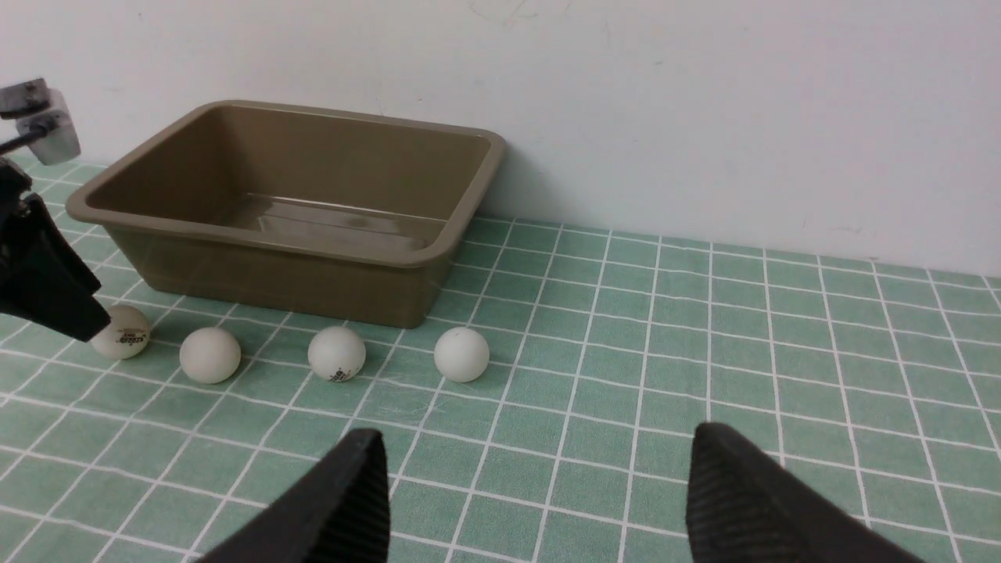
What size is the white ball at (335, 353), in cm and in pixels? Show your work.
Physical span ≈ 4.0 cm
Edges: (307, 353), (365, 353)
Span in pixels = 365 - 307 = 58 px
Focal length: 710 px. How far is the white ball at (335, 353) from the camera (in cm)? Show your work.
Depth = focal length · physical span / span in pixels = 710 · 4.0 / 58 = 49.0 cm
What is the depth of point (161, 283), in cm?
59.4
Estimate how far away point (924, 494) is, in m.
0.451
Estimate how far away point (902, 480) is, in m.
0.459
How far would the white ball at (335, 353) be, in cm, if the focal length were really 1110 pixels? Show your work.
Depth = focal length · physical span / span in pixels = 1110 · 4.0 / 58 = 76.6 cm
